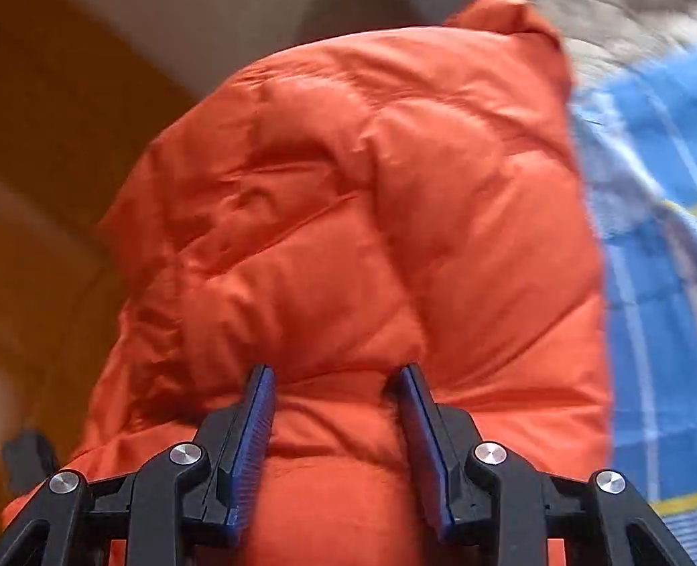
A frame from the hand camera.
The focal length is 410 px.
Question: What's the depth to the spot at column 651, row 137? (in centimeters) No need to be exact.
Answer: 23 cm from the camera.

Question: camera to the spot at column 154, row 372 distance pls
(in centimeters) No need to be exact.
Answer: Estimated at 11 cm.

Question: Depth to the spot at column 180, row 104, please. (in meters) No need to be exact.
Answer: It's about 1.42 m away.

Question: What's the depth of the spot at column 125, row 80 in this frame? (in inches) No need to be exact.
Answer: Roughly 50 in.

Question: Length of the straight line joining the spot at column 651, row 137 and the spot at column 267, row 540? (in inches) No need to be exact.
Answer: I'd say 13 in.

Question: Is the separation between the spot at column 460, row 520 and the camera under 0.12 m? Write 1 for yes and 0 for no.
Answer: 1

